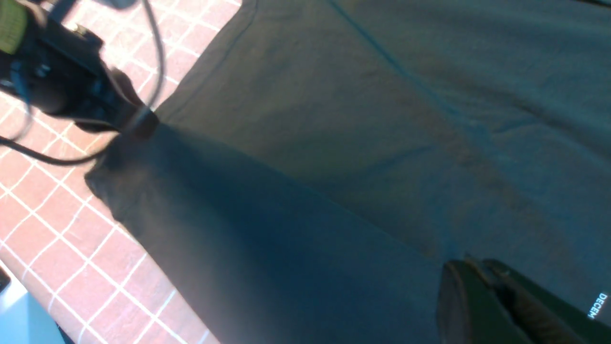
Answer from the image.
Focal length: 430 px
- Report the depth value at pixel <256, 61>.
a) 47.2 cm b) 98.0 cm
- a)
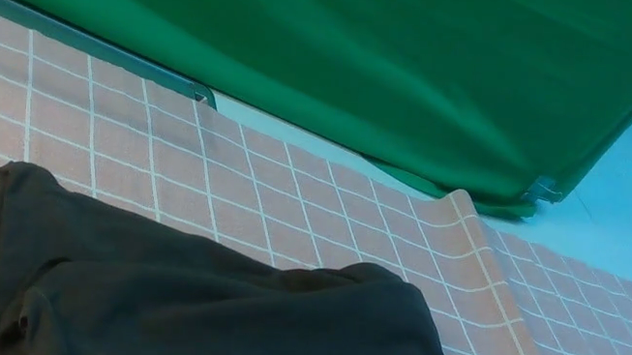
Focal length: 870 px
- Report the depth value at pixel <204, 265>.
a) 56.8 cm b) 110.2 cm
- a)
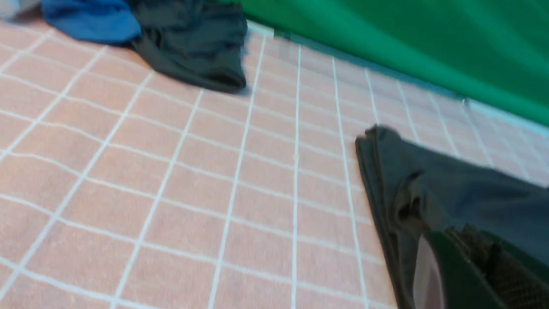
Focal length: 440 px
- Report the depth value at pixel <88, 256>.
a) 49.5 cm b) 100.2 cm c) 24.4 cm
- c)
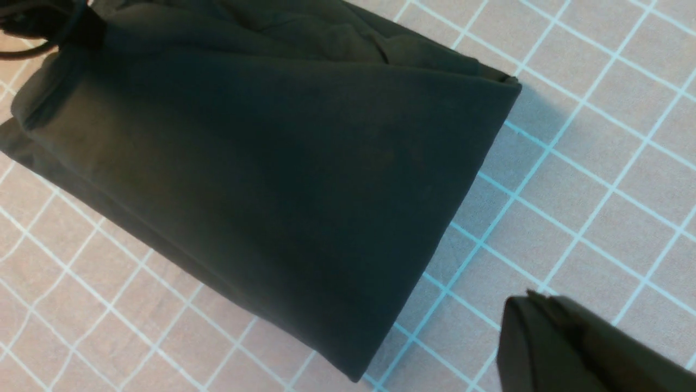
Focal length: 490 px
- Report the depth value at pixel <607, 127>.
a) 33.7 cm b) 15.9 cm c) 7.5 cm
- a)
